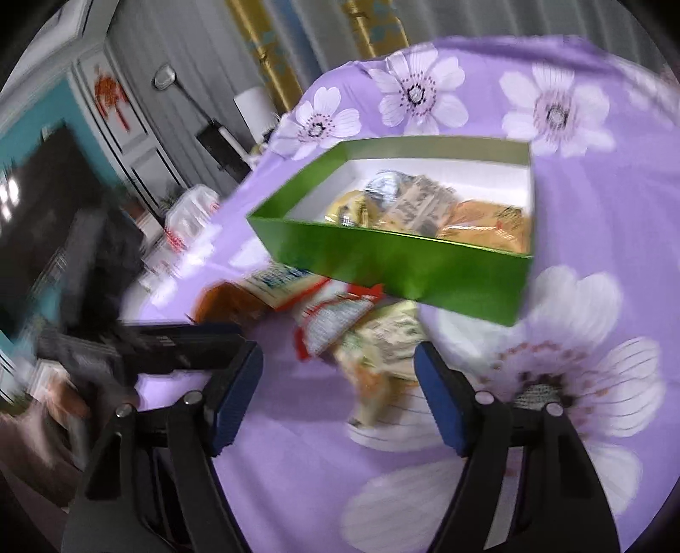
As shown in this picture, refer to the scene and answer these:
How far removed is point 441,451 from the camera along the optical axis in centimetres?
12.3

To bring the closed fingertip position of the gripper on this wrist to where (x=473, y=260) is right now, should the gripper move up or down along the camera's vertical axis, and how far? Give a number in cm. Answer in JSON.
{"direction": "up", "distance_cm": 4.7}

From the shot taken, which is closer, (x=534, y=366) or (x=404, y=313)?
(x=534, y=366)

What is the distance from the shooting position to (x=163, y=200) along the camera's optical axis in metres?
1.91

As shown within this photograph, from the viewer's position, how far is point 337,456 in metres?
0.14

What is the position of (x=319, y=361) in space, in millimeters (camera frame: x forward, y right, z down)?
(203, -18, 68)

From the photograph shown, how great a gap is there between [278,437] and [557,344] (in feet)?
0.71

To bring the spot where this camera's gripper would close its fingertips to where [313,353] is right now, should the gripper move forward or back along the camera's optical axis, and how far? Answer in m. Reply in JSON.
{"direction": "forward", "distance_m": 0.050}

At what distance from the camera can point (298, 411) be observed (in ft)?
0.58

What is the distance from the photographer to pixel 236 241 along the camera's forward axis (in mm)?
402

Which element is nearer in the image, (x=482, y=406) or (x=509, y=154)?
(x=482, y=406)

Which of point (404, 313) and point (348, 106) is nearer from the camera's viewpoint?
point (404, 313)

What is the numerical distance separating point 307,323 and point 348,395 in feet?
0.21

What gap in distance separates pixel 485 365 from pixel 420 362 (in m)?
0.08

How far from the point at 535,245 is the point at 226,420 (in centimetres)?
26.9

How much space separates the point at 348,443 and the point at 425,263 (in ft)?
0.43

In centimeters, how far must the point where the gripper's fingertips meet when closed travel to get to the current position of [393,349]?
4.5

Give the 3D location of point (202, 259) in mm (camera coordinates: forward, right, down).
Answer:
(406, -241, -31)

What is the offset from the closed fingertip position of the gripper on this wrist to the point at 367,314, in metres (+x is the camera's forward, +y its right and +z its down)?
(0.071, 0.019, -0.008)

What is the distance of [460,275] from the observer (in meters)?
0.15

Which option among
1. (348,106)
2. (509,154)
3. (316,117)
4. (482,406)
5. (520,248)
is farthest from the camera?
(316,117)

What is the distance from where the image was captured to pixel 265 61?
0.88 m

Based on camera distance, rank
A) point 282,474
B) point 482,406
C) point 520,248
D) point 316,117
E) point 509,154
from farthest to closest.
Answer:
1. point 316,117
2. point 509,154
3. point 520,248
4. point 282,474
5. point 482,406

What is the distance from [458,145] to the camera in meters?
0.26

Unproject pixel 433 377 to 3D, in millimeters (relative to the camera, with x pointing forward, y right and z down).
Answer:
(89, 35, 38)

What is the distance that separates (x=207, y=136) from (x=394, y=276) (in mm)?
1390

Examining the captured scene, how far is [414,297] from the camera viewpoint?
0.20 m
